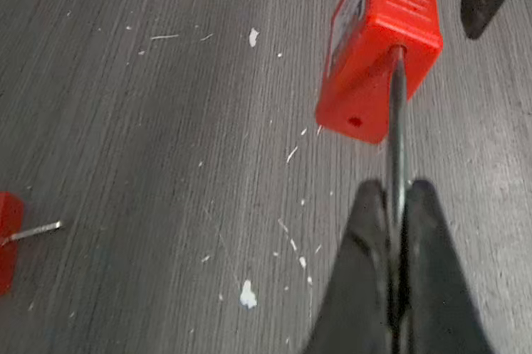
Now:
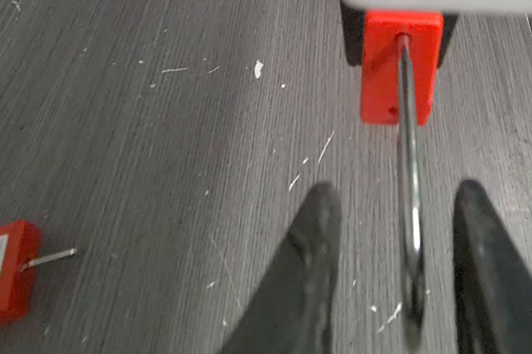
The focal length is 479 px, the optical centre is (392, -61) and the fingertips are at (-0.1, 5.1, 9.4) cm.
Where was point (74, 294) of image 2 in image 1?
[60, 268]
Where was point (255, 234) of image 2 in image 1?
[252, 207]
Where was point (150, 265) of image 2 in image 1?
[141, 238]
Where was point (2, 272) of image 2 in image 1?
out of view
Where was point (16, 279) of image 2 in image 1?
out of view
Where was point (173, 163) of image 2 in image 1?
[164, 133]
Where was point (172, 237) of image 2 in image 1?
[164, 210]
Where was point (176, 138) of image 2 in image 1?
[167, 107]
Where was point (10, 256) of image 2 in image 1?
out of view
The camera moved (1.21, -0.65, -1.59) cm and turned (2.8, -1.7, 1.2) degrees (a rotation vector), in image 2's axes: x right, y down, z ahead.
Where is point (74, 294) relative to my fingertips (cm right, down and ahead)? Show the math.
In image 1: (60, 268)
Lens distortion: small, but non-square pixels can throw off triangulation
Depth by eye ≈ 24.6 cm
Right of the camera ≈ -16.4 cm
Down from the camera ≈ 17.2 cm
From the fingertips = (right, down, depth) - fingertips = (-16.4, 17.2, 24.6) - (-0.1, 5.1, 9.4) = (-16.3, 12.1, 15.2) cm
Between the fingers? no
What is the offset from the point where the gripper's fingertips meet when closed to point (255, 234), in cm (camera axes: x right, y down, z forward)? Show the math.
In image 1: (252, 207)
Lens distortion: small
Corrected for the turn = (252, 207) rotated by (-2.8, 1.7, -1.2) degrees = (269, 239)
Parallax in x = 269 - 255 = 14 px
Pixels from centre = 269 - 392 = -123 px
Depth = (focal length × move right - pixels from centre × move ahead) / parallax = (479 × 1.21 - (-123) × (-1.59)) / 14 = (579.59 - 195.57) / 14 = 384.02 / 14 = 27.4 cm
Right of the camera ≈ -7.9 cm
Down from the camera ≈ 15.9 cm
From the fingertips = (right, down, depth) - fingertips = (-7.9, 15.9, 27.4) - (-0.1, 5.1, 9.4) = (-7.8, 10.8, 18.0) cm
Between the fingers? no
